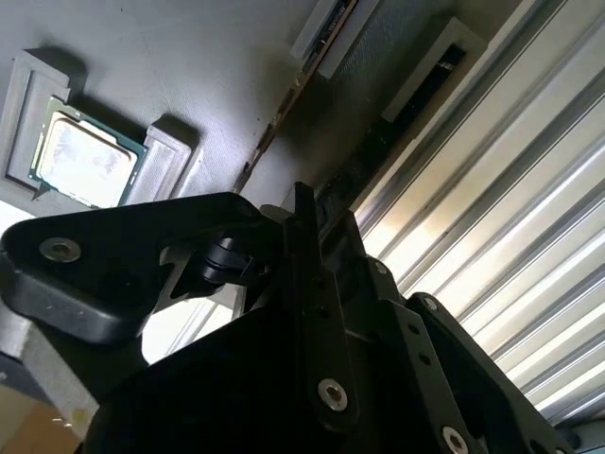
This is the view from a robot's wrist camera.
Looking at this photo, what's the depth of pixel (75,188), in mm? 147 millimeters, roughly.
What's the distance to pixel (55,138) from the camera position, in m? Pixel (55,138) sits about 0.14 meters away.
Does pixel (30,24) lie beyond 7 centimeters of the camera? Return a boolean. true
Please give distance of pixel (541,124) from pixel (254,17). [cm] Estimated: 12 centimeters.
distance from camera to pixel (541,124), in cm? It's roughly 15 centimeters from the lens.
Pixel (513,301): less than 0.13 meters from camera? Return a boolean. false
